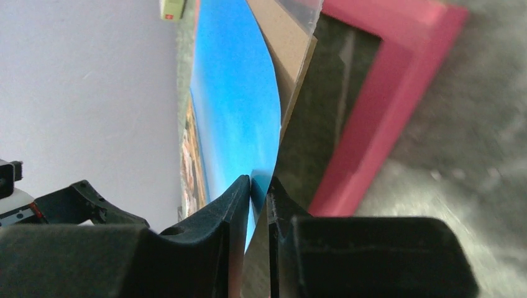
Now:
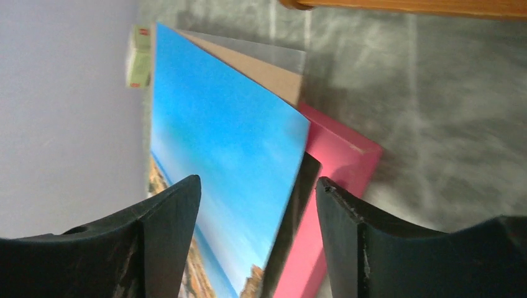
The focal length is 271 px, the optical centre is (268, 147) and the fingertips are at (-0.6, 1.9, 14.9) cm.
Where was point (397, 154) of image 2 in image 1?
[490, 13]
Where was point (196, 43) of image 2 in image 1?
out of view
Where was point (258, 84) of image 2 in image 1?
out of view
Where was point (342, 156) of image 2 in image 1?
[410, 25]
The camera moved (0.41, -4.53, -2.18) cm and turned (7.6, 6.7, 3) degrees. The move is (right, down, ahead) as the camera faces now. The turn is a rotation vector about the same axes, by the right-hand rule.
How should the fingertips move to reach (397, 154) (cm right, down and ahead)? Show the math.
Match in image 1: (490, 13)
Lens distortion: small
Corrected for the turn = (490, 13) rotated by (-7.6, -6.7, -3) degrees = (426, 55)
Disparity in y = 55 - 154 = -99 px
Pixels from centre = 55 - 147 = -92 px
Depth = (focal length · move down - pixels from centre · move ahead) / disparity = (271 · (-4.53) - (-92) · (-2.18)) / (-99) = (-1227.63 - 200.56) / (-99) = -1428.19 / (-99) = 14.4 cm
Right of the camera = (x - centre x) · depth / focal length = (397 - 268) · 14.4 / 271 = 6.9 cm
Down from the camera = (y - centre y) · depth / focal length = (154 - 147) · 14.4 / 271 = 0.4 cm
From the fingertips = (right, down, depth) - fingertips = (6.9, 0.4, 14.4) - (-0.6, 1.9, 14.9) = (7.5, -1.5, -0.5) cm
Between the fingers? no
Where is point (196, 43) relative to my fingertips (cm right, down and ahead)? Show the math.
Match in image 1: out of view, so can't triangulate
Depth by eye ≈ 27.0 cm
Right of the camera ≈ -7.3 cm
Down from the camera ≈ -10.5 cm
From the fingertips = (right, down, depth) - fingertips = (-7.3, -10.5, 27.0) - (-0.6, 1.9, 14.9) = (-6.7, -12.4, 12.1) cm
Between the fingers? no
